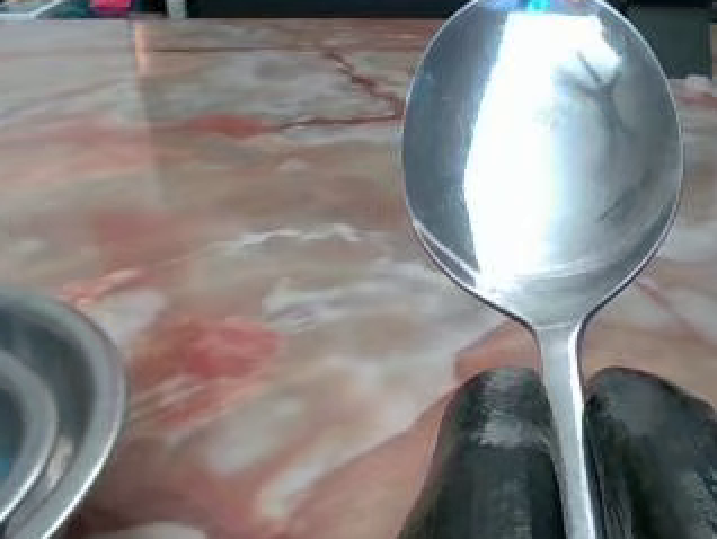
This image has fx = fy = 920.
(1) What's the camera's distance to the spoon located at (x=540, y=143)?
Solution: Roughly 4.9 inches from the viewpoint.
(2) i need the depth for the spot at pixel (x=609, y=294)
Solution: 4.6 inches.
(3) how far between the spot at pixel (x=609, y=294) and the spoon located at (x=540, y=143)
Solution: About 0.9 inches, straight-line.
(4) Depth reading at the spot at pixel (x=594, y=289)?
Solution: Approximately 4.6 inches.
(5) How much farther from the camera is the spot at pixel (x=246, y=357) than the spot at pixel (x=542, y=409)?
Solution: By about 9.3 inches.
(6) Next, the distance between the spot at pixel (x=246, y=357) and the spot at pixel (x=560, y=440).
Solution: Somewhere around 9.6 inches.
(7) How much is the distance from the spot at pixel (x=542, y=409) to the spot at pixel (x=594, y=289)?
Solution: They're about 1.3 inches apart.
